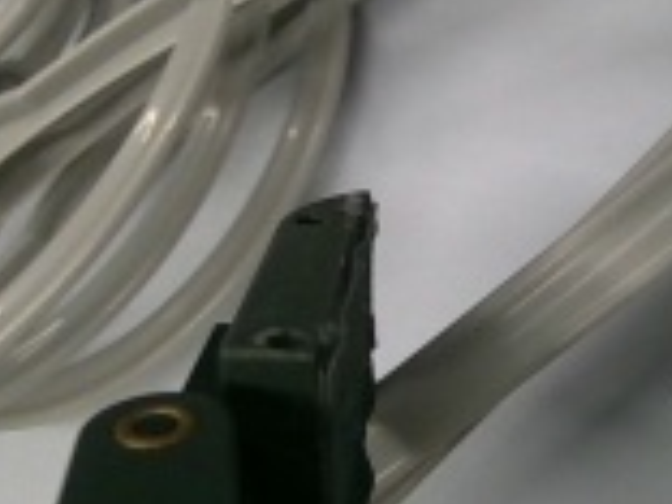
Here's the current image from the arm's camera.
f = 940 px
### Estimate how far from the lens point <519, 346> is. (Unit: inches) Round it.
4 in

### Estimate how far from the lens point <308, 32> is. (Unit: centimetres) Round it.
18 cm

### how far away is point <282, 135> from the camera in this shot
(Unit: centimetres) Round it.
18 cm

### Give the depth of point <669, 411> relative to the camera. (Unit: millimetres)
138 mm

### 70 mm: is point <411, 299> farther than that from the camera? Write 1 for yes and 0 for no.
1

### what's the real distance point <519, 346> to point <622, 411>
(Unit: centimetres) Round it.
5 cm

